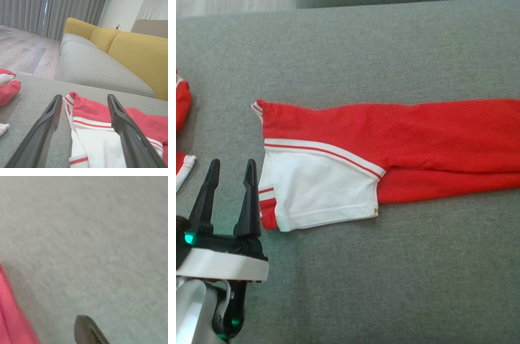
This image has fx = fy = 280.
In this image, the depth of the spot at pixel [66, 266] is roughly 16.0cm.
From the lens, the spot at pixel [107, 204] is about 20.4cm away.
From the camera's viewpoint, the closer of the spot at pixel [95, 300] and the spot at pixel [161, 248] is the spot at pixel [95, 300].
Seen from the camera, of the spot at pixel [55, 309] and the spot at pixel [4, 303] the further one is the spot at pixel [55, 309].
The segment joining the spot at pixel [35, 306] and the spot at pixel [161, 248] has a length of 7.6cm.
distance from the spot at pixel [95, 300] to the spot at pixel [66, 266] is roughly 3.0cm
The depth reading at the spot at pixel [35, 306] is 13.9cm.
